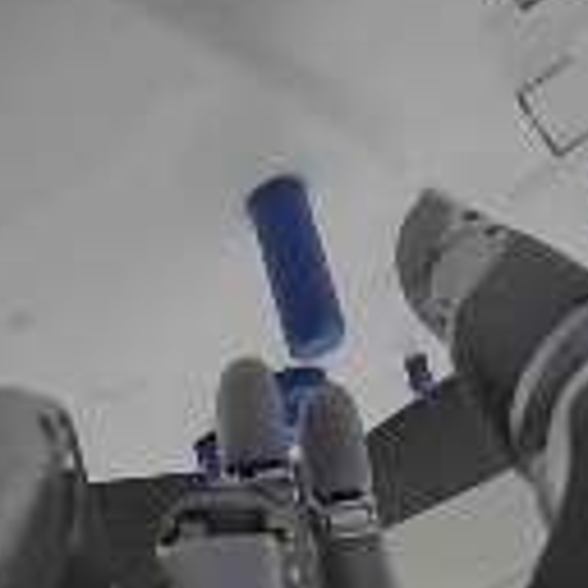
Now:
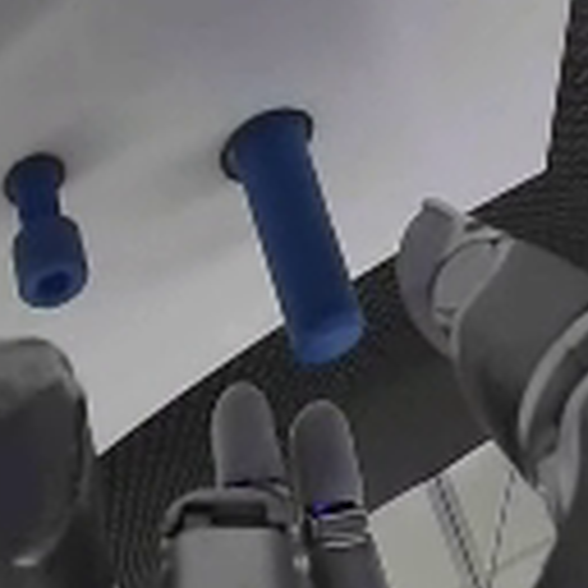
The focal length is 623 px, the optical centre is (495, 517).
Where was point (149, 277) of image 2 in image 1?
[555, 213]
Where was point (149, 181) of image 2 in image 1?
[579, 156]
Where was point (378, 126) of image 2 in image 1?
out of view
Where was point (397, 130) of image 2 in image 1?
out of view
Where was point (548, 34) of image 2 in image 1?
out of view
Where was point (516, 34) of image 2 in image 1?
out of view
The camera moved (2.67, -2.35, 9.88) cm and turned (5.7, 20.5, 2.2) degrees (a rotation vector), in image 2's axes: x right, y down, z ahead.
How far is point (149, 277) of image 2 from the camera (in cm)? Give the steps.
In image 1: (555, 213)
Lens distortion: too large to triangulate
Depth by eye ≈ 15.1 cm
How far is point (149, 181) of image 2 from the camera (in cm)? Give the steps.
In image 1: (579, 156)
Lens distortion: too large to triangulate
Depth by eye ≈ 11.9 cm
